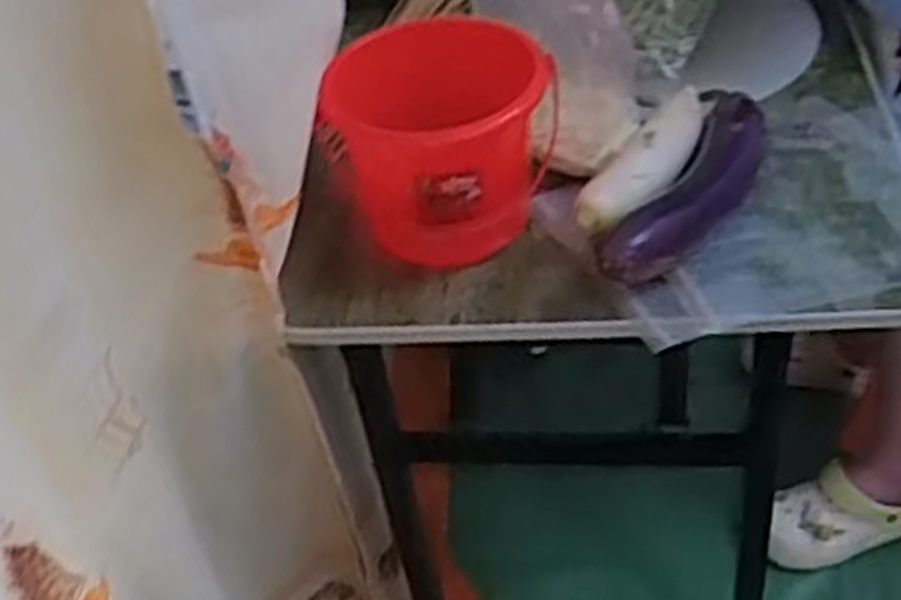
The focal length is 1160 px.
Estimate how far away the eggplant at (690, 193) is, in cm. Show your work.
Opposite edges: (757, 104), (622, 283)
True size ≈ 20.3 cm
Size in the image = √((757 - 622)² + (283 - 104)²) = 224 px
Depth = focal length · true size / size in the image = 1160 · 20.3 / 224 = 105.1 cm
